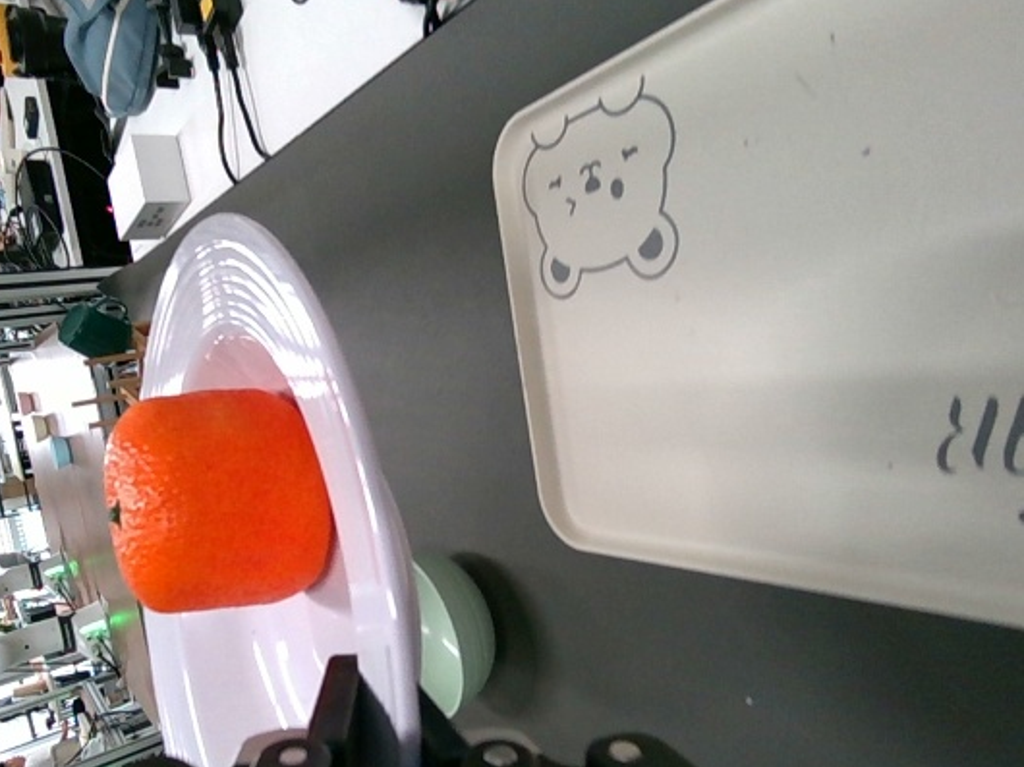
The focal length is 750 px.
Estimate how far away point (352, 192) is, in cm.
63.7
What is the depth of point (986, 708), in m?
0.300
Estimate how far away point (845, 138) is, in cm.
30.1
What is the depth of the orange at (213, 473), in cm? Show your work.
Real size ≈ 5.9 cm
Endpoints: (201, 391), (233, 605)
Apparent size = √((233 - 201)² + (605 - 391)²) = 216 px
Depth = focal length · real size / apparent size = 750 · 5.9 / 216 = 20.5 cm
